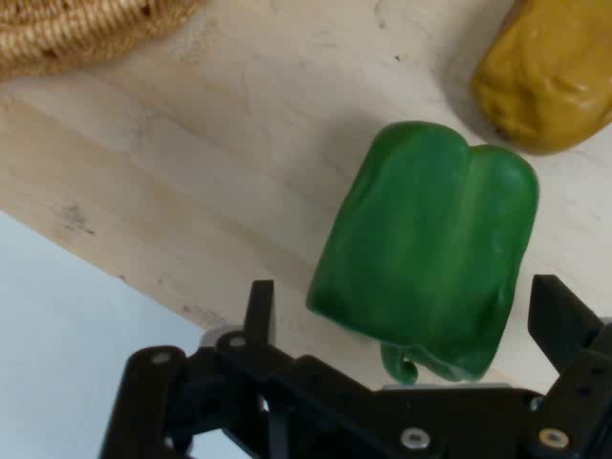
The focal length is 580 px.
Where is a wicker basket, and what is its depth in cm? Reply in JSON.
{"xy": [48, 35], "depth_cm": 23.3}
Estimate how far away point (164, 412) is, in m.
0.108
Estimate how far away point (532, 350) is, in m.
0.242
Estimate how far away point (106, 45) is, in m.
0.244
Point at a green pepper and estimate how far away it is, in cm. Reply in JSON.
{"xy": [417, 272], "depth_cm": 18.3}
